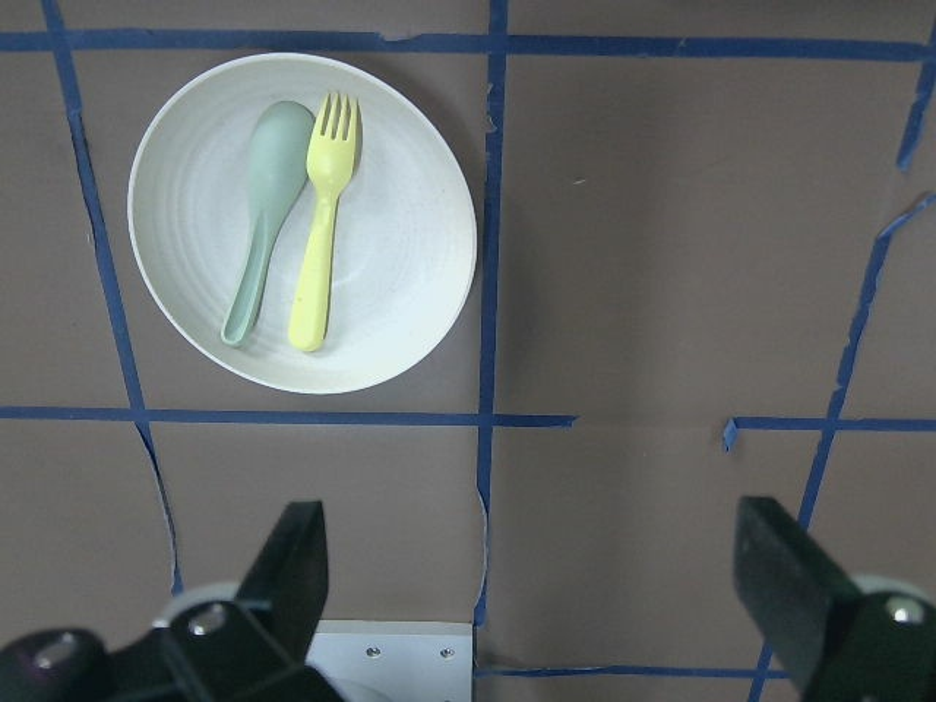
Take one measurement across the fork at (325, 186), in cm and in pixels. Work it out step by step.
True size ≈ 15.3 cm
Opposite edges: (298, 348), (341, 95)
Size in the image = √((341 − 298)² + (348 − 95)²) = 257 px
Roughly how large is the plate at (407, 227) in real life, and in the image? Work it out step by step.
True size ≈ 19.5 cm
Opposite edges: (174, 96), (429, 351)
Size in the image = √((429 − 174)² + (351 − 96)²) = 361 px
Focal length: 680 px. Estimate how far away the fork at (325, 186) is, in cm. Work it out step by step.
Distance from the camera = focal length × true size ÷ size in the image = 680 × 15.3 ÷ 257 = 40.5 cm
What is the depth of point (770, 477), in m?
0.488
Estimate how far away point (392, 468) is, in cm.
48.6
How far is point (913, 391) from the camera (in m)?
0.458
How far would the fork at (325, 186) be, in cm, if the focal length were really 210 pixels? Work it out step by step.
Distance from the camera = focal length × true size ÷ size in the image = 210 × 15.3 ÷ 257 = 12.5 cm
